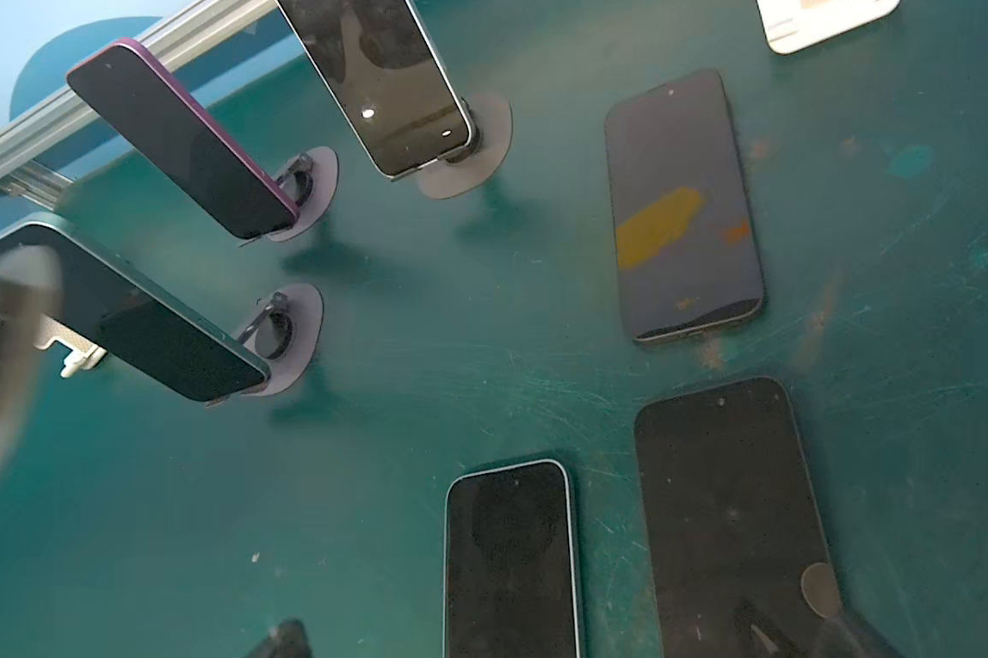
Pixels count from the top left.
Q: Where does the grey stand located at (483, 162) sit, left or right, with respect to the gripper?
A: Left.
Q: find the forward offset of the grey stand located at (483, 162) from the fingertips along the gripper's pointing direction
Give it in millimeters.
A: About 341 mm.
